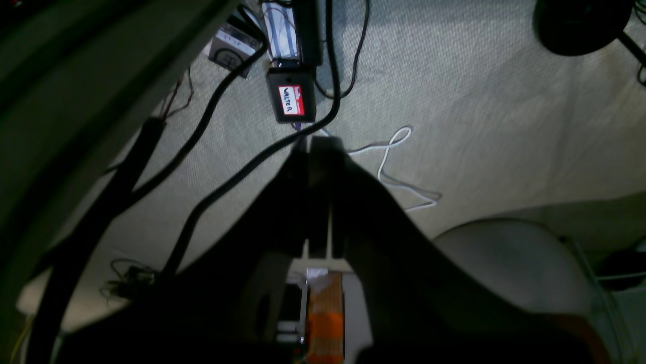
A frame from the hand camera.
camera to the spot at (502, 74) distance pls 30.0 centimeters
